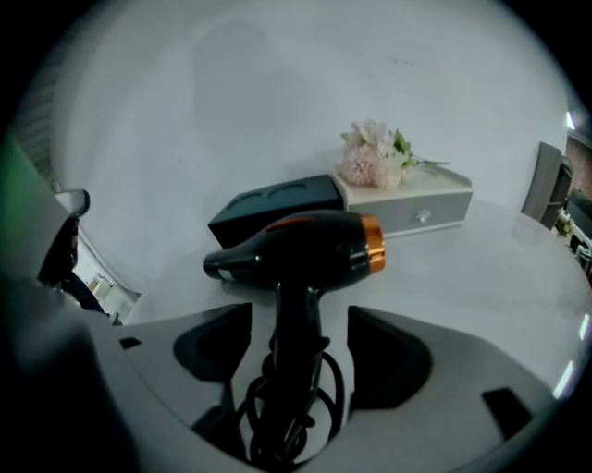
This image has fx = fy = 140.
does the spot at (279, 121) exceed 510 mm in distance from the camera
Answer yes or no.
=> no
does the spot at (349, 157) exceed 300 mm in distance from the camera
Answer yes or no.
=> no
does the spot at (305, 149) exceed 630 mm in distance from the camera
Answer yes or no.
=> no
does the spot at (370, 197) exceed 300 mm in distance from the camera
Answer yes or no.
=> no
